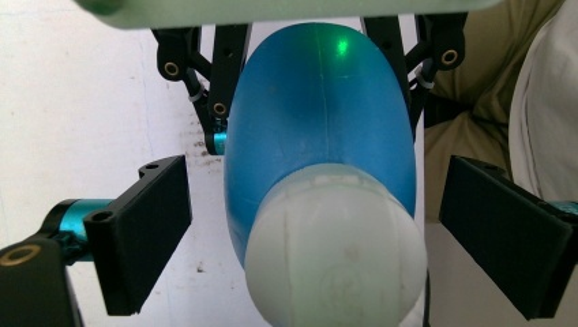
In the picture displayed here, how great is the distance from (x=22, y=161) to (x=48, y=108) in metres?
0.069

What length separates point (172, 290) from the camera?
34.6 centimetres

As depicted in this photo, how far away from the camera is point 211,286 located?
1.131 ft

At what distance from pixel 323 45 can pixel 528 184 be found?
462 millimetres

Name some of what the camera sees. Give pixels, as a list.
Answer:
- white cap [334, 251]

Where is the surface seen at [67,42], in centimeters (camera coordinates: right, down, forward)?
(-24.3, -13.2, 32.1)

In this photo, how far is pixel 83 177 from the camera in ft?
1.101

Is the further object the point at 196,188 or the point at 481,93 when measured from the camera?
the point at 481,93

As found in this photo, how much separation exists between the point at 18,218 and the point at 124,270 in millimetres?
392

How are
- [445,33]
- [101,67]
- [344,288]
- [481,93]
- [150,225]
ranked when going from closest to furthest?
1. [344,288]
2. [150,225]
3. [445,33]
4. [101,67]
5. [481,93]

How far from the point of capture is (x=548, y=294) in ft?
0.217

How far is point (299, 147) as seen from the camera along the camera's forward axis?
7.3 centimetres

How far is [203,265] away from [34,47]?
30.5cm

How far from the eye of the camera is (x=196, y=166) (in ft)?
1.086

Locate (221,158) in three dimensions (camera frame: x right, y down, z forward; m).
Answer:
(-0.075, -0.005, 0.329)

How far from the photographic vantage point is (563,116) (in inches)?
13.58

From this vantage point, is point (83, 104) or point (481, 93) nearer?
point (83, 104)

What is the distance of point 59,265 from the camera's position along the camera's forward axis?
0.057m
